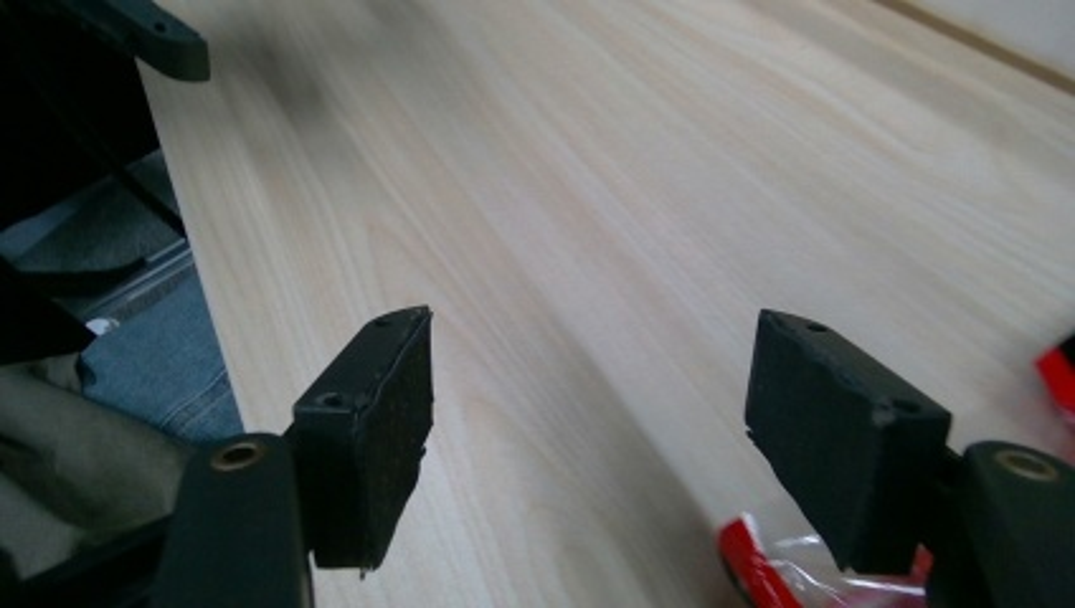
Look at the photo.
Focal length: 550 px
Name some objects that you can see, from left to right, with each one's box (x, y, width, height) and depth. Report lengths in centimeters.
1. red plastic wrapper: [715, 504, 215, 104]; 13.3 cm
2. red and black object: [715, 517, 89, 91]; 12.4 cm
3. red and black object: [1034, 334, 41, 81]; 12.7 cm

